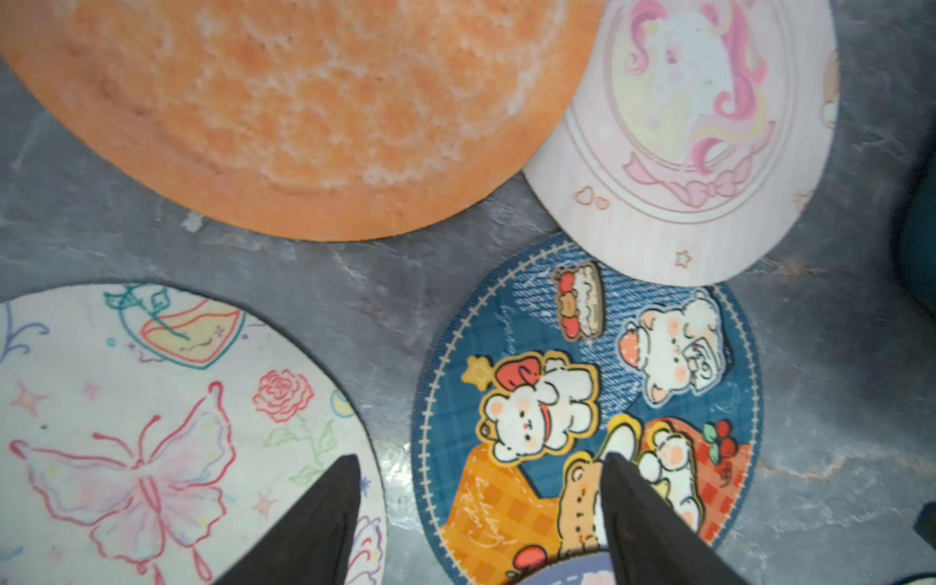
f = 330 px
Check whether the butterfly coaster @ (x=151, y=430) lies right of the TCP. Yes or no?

no

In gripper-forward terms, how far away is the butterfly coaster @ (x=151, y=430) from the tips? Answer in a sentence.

The approach-axis offset between the TCP and the butterfly coaster @ (x=151, y=430) is 2.4 cm.

